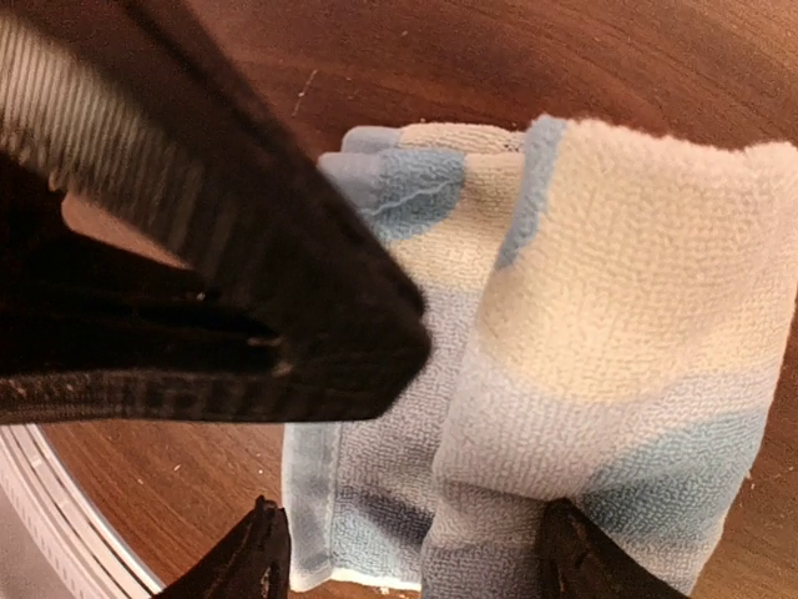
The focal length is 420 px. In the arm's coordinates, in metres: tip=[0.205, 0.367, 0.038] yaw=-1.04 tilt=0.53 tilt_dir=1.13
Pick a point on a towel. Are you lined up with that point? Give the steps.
Towel: pixel (605, 268)
Where the gripper would land: (432, 494)
Error right in the image ≈ 0.041 m
Error up in the image ≈ 0.058 m
Image right, in the arm's axes = (cos(yaw), sin(yaw)) = (cos(-1.04), sin(-1.04)) = (0.506, -0.862)
Image up, in the arm's axes = (-sin(yaw), cos(yaw)) = (0.862, 0.506)
Move = error right × image right + error up × image up = 0.041 × (0.506, -0.862) + 0.058 × (0.862, 0.506) = (0.071, -0.006) m
Target = tip + move = (0.205, 0.367) + (0.071, -0.006) = (0.276, 0.361) m
Distance to move = √(0.071² + (-0.006)²) = 0.071 m
Lined up (within 0.02 m)? 0.071 ≥ 0.02, so no
